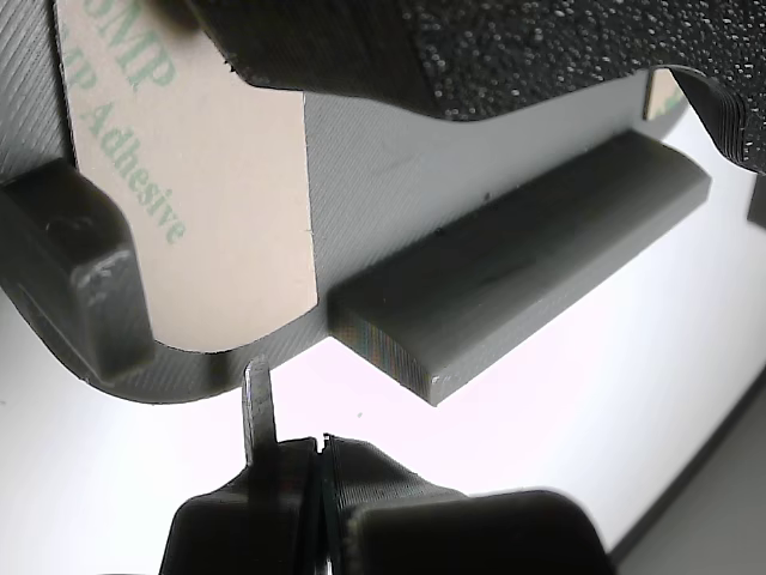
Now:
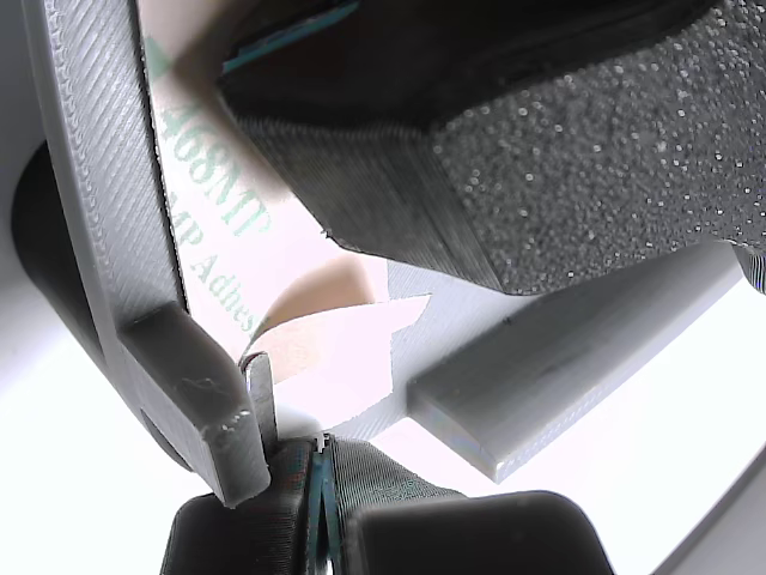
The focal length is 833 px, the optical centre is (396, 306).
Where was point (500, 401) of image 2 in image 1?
[434, 311]
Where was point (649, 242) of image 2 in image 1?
[606, 56]
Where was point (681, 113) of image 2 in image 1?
out of view
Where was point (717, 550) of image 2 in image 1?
[663, 542]
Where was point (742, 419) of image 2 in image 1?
[686, 404]
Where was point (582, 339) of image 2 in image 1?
[524, 251]
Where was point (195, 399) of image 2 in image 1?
[69, 240]
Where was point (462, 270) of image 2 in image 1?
[388, 88]
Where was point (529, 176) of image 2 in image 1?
out of view
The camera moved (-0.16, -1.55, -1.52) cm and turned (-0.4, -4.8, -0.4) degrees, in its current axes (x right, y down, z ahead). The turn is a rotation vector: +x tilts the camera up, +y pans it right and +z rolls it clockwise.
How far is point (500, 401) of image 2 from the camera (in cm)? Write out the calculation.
Same point in image 1: (434, 311)
Lens distortion: small
Without the rotation = (434, 311) rotated by (0.4, 4.8, 0.4) degrees = (504, 306)
Shift in y = 306 - 401 = -95 px
Pixels from centre = 306 - 306 = 0 px
Depth = (focal length * move down - pixels from centre * move ahead) / shift = (833 * (-1.55) - 0 * (-1.52)) / (-95) = (-1291.15 - 0) / (-95) = -1291.15 / (-95) = 13.6 cm
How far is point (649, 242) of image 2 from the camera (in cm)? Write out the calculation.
Same point in image 1: (606, 56)
Lens distortion: too large to triangulate
Depth by eye: about 8.0 cm
